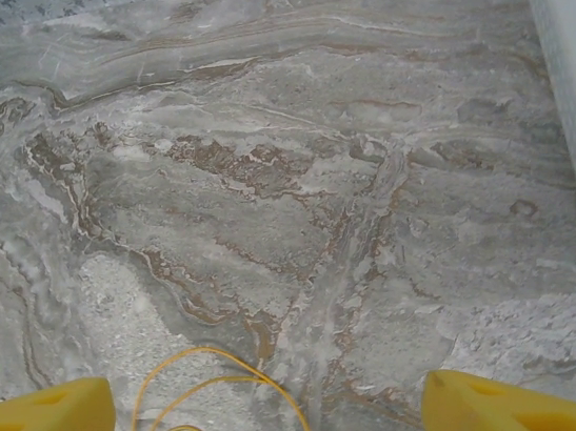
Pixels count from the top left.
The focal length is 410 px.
How far in front of the tool tip does the white basket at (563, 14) sit along the tool axis, ignoring sideways offset?
128 mm

Tell me whether the white basket sits left of the fingers.
No

